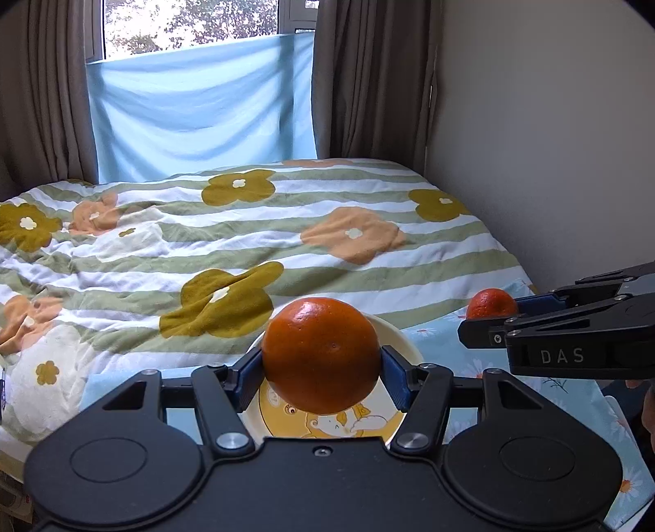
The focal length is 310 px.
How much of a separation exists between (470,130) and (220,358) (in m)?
1.202

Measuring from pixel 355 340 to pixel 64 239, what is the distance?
1.137 metres

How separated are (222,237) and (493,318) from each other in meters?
0.796

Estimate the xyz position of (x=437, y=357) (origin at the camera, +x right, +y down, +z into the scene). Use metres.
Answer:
(0.143, 0.093, 0.359)

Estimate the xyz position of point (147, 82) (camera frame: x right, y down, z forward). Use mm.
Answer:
(-804, -928, 1001)

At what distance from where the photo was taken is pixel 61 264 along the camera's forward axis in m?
0.703

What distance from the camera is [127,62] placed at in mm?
893

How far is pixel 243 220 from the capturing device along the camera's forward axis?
88.1cm

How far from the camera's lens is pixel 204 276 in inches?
28.18

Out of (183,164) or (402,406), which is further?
(183,164)

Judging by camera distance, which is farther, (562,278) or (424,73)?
(424,73)

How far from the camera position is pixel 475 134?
1.008m

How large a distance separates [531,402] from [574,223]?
0.948 metres

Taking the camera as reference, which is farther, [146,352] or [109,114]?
[109,114]

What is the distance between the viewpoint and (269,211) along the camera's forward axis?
36.33 inches

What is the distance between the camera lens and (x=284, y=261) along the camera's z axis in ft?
2.407

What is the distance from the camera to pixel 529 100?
0.698 meters
